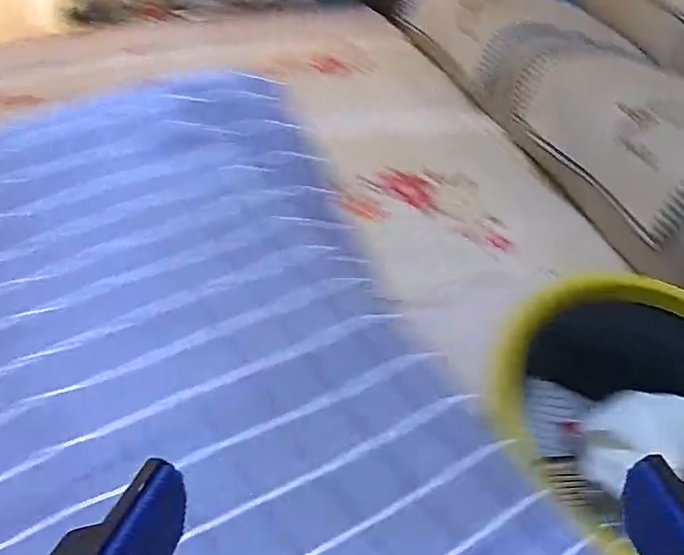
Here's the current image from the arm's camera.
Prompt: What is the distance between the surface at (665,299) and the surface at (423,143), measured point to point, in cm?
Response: ~113.3 centimeters.

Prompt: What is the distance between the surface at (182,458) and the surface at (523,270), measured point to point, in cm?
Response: ~98.9 centimeters.

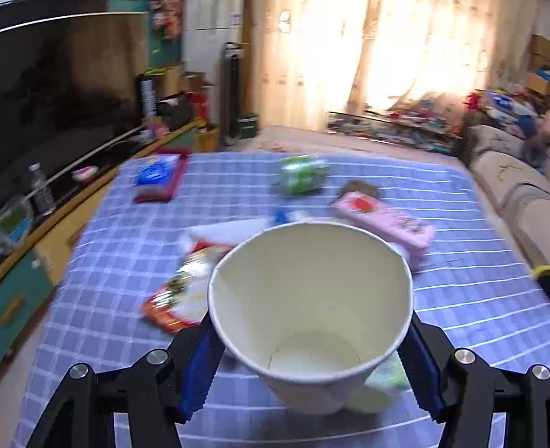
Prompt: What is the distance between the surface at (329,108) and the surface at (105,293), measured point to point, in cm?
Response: ~278.0 centimeters.

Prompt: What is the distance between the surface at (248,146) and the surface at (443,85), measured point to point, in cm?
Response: ~197.5 centimeters.

